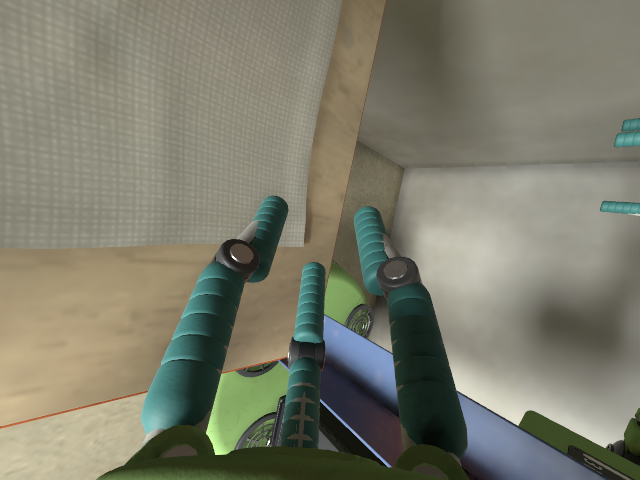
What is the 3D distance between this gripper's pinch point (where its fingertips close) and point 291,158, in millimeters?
76

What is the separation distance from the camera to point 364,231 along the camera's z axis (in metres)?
0.112

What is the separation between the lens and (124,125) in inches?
4.51

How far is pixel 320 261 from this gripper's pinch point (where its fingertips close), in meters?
0.082

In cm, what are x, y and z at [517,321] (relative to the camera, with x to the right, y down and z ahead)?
(64.3, 26.5, 83.6)

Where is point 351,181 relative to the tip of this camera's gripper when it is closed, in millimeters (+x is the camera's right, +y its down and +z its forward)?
(121, -226, 846)

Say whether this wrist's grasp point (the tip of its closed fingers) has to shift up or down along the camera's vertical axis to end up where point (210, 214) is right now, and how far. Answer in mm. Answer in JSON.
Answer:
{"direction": "up", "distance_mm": 18}

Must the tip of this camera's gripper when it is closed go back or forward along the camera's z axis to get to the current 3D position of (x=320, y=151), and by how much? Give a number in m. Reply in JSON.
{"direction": "forward", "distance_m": 0.061}

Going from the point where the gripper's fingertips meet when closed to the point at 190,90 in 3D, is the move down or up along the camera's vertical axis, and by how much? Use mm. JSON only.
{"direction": "up", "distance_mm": 78}

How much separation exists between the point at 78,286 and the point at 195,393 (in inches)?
4.05

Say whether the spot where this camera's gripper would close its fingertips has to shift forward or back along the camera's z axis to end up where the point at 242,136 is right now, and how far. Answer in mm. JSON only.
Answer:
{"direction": "forward", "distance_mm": 20}

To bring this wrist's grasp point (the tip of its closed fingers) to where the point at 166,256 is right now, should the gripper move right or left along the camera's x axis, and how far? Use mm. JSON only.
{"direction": "left", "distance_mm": 80}

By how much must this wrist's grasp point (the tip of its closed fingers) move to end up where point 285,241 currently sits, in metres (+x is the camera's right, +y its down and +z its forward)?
(-0.023, -0.002, 0.052)

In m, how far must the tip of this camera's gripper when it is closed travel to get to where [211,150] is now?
0.079

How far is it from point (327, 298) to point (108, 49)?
597mm

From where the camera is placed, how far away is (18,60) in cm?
9.2

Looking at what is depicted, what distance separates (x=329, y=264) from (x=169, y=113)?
149 mm

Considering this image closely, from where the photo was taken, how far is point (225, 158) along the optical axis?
146 millimetres

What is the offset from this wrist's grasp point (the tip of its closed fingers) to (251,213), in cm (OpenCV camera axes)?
(-4.2, -2.0, 3.2)

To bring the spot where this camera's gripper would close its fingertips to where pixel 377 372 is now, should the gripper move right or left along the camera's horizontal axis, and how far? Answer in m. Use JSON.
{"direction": "right", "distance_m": 0.041}
